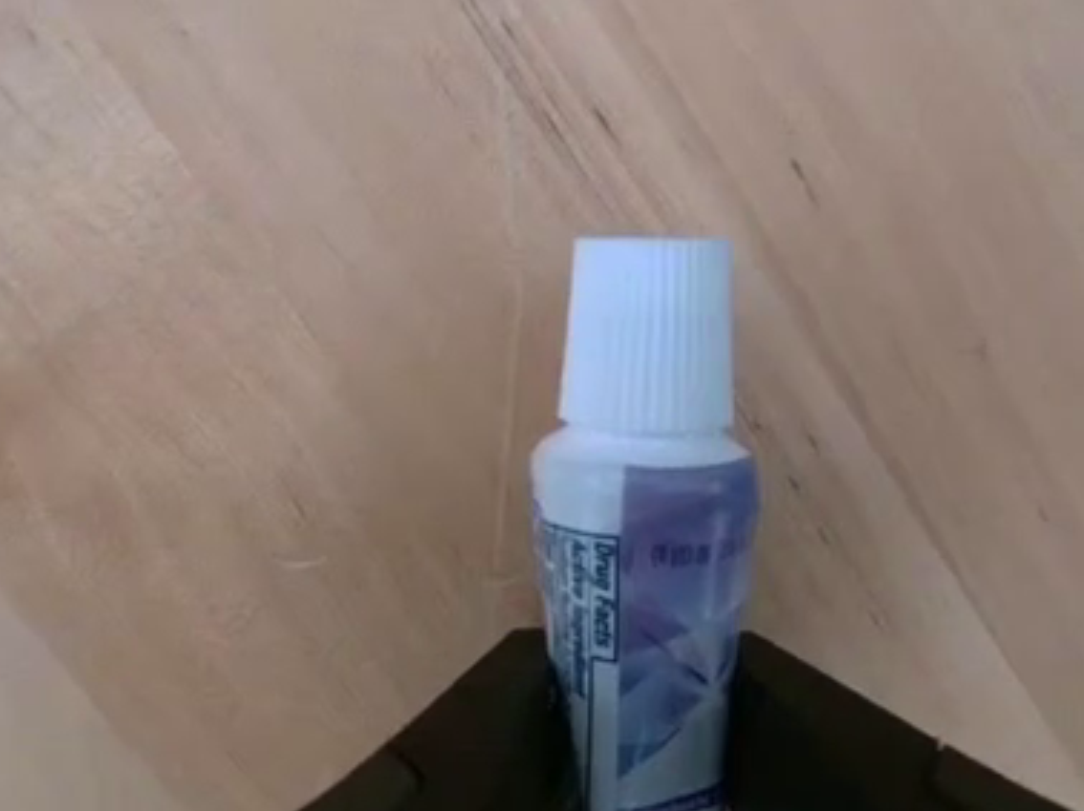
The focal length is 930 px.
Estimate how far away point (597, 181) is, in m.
0.104
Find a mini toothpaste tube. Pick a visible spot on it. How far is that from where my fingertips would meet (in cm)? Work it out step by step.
Where the fingertips would meet: at (638, 681), depth ≈ 11.0 cm
Mini toothpaste tube: at (643, 471), depth ≈ 8.5 cm
Ahead = object depth − fingertip depth = 8.5 − 11.0 = -2.5 cm
Right of the fingertips ≈ -0.2 cm
Down from the fingertips ≈ -2.3 cm
Straight-line distance = √(ahead² + right² + down²) = √((-2.5)² + (-0.2)² + (-2.3)²) = 3.4 cm
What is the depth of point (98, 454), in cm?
10.4
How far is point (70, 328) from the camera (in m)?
0.101
